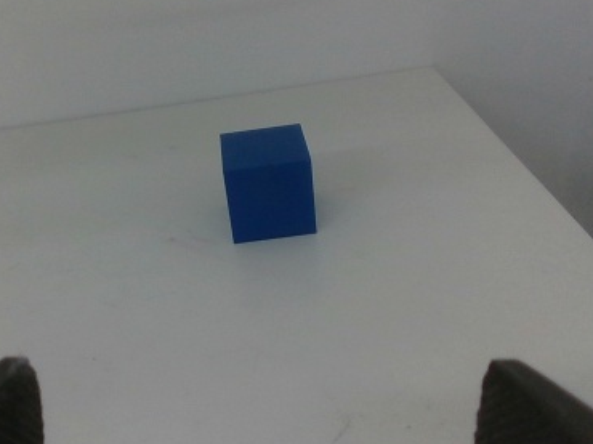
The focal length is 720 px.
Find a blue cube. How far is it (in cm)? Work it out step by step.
Position in the image: (268, 183)
Edge pixels: (262, 129), (276, 237)
Size in pixels = √((276 − 262)² + (237 − 129)²) = 109 px
Physical size ≈ 6.8 cm
Distance from the camera = focal length × physical size / size in pixels = 720 × 6.8 / 109 = 44.9 cm
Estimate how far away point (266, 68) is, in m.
0.631
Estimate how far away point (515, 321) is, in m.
0.350
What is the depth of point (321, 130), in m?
0.563
